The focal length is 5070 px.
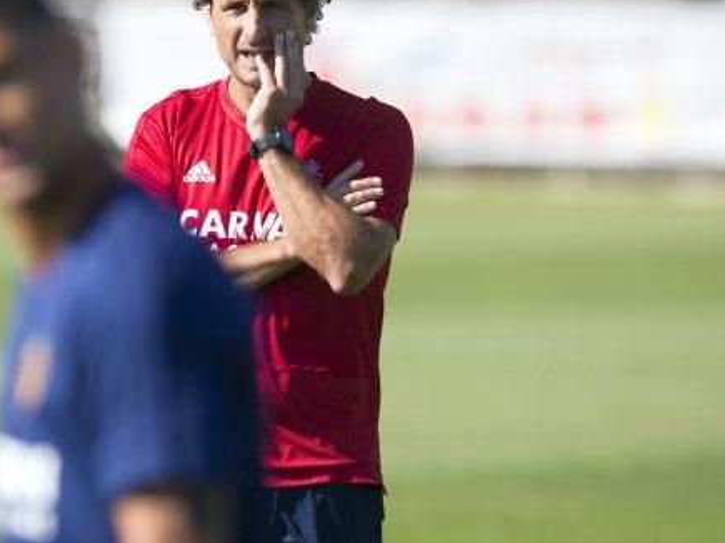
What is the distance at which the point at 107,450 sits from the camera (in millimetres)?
6634

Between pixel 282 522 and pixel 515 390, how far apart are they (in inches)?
930

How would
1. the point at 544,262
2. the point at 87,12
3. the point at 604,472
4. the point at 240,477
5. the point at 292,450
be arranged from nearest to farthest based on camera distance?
the point at 240,477, the point at 292,450, the point at 604,472, the point at 544,262, the point at 87,12

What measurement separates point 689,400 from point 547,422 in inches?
79.7

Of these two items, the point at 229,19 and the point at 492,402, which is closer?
the point at 229,19

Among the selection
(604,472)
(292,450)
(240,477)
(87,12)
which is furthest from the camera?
(87,12)

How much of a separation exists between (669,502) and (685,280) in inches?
901

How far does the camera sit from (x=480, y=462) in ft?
99.3

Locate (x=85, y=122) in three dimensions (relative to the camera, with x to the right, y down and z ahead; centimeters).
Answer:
(-38, -20, 691)

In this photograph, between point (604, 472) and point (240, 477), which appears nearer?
point (240, 477)

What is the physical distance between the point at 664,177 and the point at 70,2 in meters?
9.84

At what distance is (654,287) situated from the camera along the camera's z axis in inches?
1946

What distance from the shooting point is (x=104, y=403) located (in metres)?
6.66

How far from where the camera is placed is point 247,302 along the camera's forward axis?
7031 millimetres

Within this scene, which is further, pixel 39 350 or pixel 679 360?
pixel 679 360

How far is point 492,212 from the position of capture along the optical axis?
6630cm

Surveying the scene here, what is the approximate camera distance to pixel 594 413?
112 ft

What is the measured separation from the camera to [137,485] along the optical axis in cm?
657

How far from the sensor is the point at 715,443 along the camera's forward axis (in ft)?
103

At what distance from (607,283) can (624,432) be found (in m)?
17.6

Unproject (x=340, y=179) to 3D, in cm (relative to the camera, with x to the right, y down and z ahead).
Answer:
(-5, -23, 1266)

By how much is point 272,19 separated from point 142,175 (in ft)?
1.78

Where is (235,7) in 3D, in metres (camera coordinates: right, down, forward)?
(-0.31, -0.65, 12.58)
